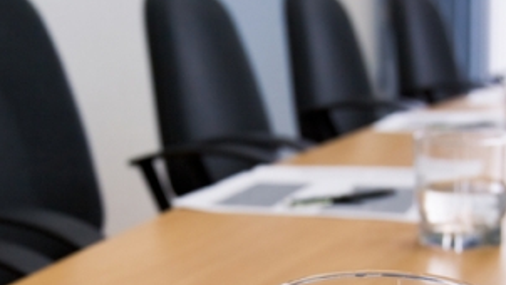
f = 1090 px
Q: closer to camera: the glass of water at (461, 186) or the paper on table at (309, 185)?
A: the glass of water
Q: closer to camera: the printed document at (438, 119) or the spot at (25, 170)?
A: the spot at (25, 170)
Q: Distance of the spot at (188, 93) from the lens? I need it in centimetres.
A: about 169.1cm
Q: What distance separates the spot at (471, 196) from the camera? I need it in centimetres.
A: about 92.7cm
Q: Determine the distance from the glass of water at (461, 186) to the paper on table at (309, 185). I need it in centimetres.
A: about 30.9cm
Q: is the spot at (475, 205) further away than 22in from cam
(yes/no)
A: yes
